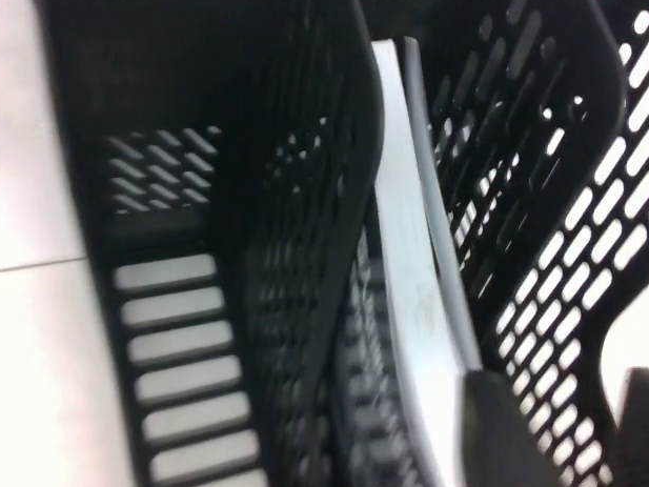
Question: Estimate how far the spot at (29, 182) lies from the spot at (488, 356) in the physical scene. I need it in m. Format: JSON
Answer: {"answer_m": 0.347}

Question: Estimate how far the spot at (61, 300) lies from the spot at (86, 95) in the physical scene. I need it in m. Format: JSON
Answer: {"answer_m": 0.184}

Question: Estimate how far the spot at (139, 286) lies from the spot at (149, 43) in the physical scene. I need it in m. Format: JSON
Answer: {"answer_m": 0.210}

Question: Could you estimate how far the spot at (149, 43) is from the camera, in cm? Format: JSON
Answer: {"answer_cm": 28.0}

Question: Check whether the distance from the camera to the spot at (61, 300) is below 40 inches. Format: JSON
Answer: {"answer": true}

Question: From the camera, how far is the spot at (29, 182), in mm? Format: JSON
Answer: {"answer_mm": 458}

